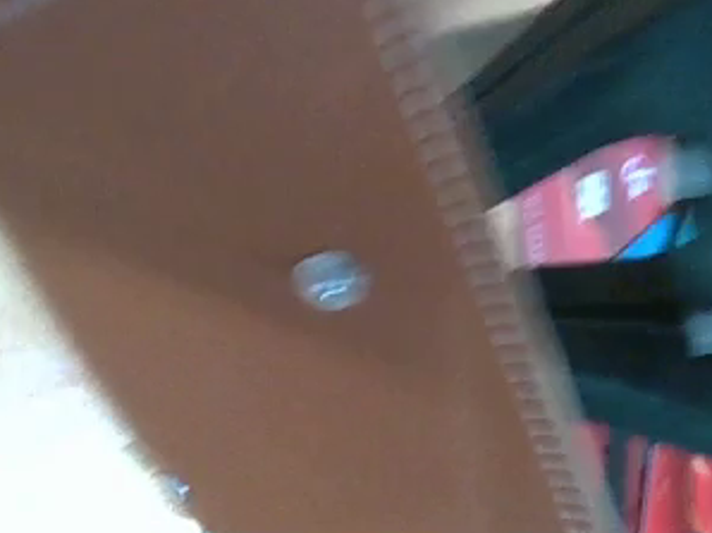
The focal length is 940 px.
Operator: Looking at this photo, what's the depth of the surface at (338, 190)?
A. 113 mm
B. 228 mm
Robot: A.
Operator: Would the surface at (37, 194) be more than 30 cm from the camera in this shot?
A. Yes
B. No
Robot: B.
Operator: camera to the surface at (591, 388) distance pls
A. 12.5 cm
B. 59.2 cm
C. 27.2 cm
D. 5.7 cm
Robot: A.
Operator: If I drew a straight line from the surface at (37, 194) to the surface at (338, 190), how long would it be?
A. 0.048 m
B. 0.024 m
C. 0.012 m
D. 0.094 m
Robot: A.
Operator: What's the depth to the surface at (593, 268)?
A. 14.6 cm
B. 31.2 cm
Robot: A.
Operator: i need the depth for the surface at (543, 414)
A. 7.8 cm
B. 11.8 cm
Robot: B.
